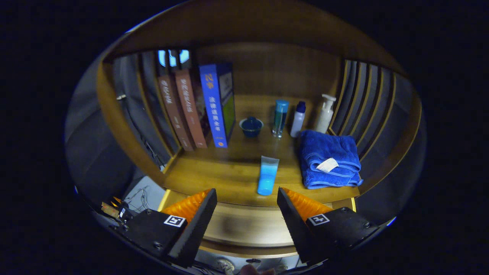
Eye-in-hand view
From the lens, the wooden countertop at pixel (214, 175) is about 30.5 cm away.
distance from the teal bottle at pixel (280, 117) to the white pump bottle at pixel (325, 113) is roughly 14.6 cm
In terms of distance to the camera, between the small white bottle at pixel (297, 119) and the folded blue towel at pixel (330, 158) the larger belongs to the small white bottle.
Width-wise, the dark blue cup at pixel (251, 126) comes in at 8.0 cm.
